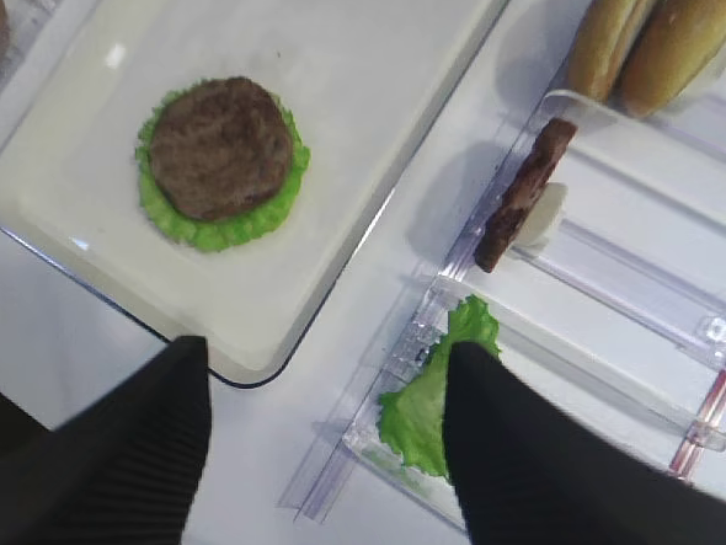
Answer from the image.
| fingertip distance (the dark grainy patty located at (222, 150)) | 10.9 in |
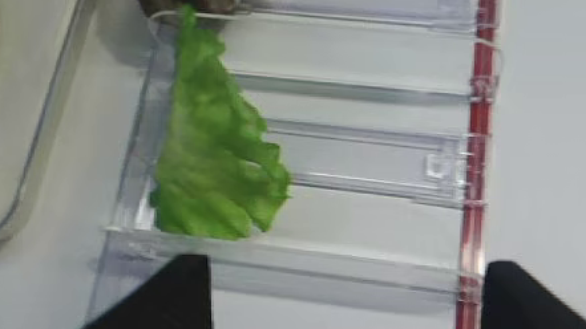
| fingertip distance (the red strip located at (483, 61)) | 10.0 in |
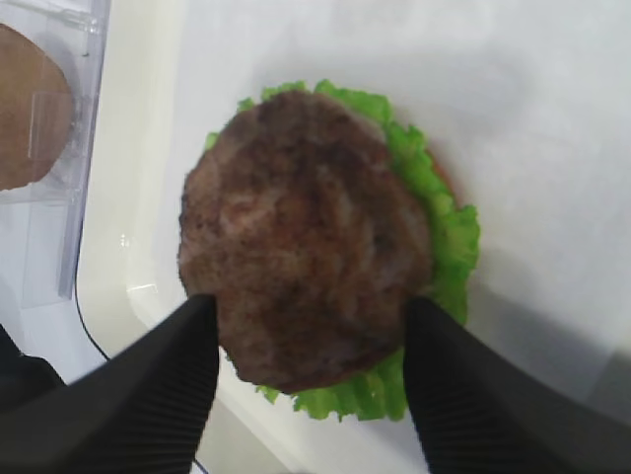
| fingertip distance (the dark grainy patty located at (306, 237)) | 0.9 in |
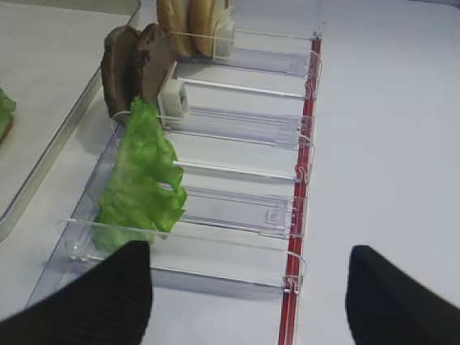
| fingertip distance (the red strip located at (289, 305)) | 7.2 in |
